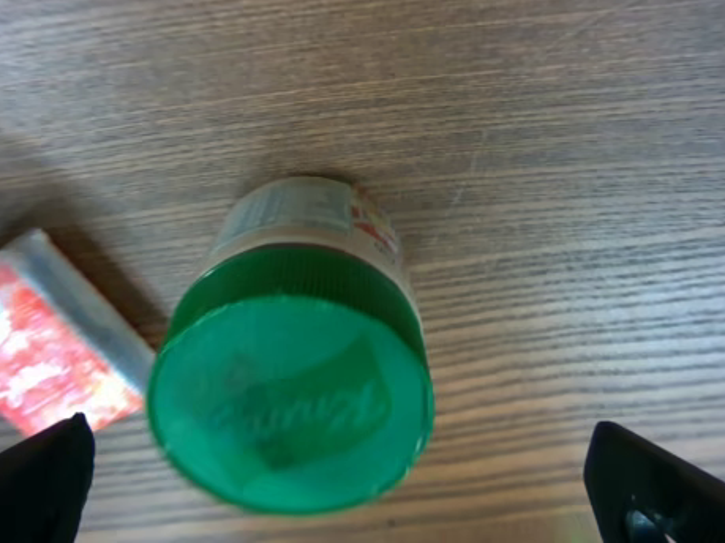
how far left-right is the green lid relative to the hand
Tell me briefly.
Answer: 0.011 meters left, more or less.
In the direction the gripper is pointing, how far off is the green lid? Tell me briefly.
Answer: Roughly 0.019 meters ahead of the tips.
